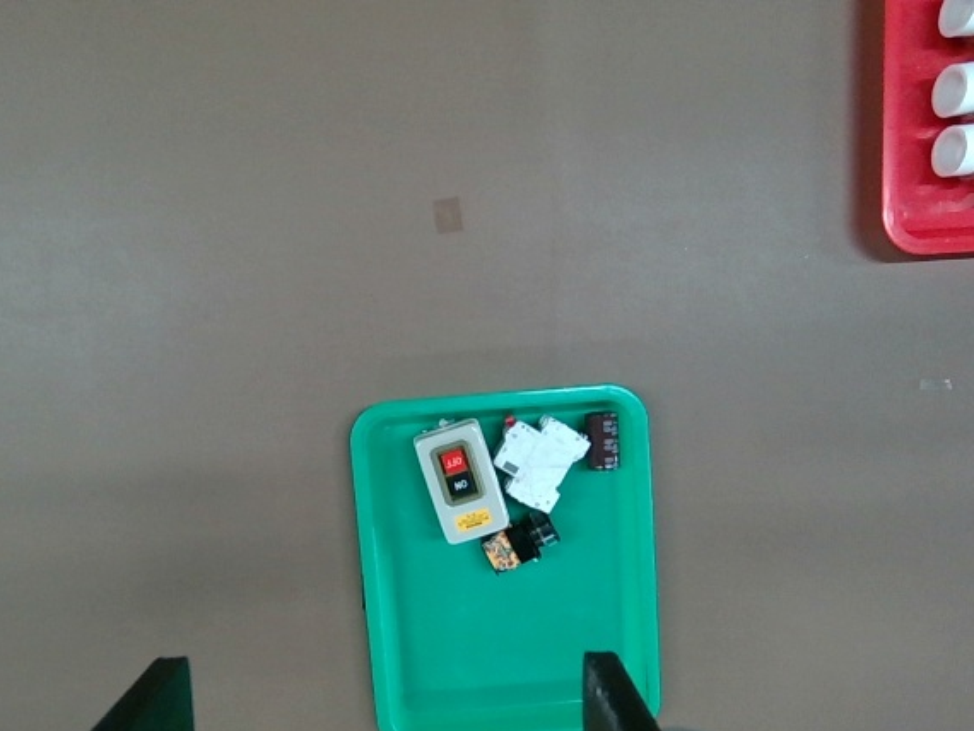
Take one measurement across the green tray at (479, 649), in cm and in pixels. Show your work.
Real size ≈ 26.7 cm
Opposite edges: (362, 580), (654, 558)
Size in the image = √((654 − 362)² + (580 − 558)²) = 293 px
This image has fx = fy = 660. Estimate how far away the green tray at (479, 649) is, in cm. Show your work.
Distance from the camera = focal length × real size ÷ size in the image = 660 × 26.7 ÷ 293 = 60.1 cm
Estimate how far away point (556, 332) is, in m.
0.601
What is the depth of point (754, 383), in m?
0.607
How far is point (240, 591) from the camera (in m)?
0.630
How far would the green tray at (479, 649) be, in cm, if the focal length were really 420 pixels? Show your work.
Distance from the camera = focal length × real size ÷ size in the image = 420 × 26.7 ÷ 293 = 38.3 cm
